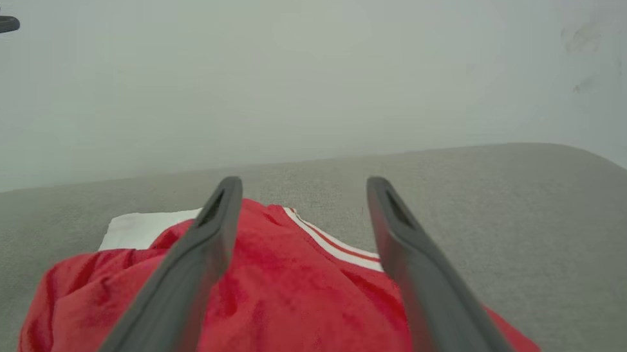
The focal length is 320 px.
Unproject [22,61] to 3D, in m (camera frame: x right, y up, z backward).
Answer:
(-0.560, 0.221, -0.557)

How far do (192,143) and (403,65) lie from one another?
0.425 metres

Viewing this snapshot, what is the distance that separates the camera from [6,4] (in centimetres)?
50.5

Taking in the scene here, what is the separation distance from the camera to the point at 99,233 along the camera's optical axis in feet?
1.118

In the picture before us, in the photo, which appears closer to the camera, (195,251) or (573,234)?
(195,251)

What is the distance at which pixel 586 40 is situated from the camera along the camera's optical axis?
49.9cm

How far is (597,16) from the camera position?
0.480 metres

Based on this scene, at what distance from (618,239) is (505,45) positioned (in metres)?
0.371

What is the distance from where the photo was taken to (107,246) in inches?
12.17

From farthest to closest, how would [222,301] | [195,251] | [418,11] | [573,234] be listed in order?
[418,11] > [573,234] > [222,301] > [195,251]

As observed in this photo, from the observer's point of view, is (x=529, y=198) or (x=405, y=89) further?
(x=405, y=89)

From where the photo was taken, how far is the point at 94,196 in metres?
0.432

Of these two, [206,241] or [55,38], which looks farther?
[55,38]

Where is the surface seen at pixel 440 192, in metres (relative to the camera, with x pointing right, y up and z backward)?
(0.135, -0.017, -0.342)

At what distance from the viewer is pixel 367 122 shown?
23.15 inches

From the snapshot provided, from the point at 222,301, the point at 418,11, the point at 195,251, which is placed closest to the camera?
the point at 195,251

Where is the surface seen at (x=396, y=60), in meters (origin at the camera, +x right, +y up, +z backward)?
(0.139, 0.197, -0.532)

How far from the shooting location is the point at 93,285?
7.23 inches

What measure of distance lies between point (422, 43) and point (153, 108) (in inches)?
19.83

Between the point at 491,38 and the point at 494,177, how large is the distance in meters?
0.282

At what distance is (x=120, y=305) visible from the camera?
180 millimetres

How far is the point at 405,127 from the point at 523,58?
215 mm

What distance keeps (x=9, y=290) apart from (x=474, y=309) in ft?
1.292
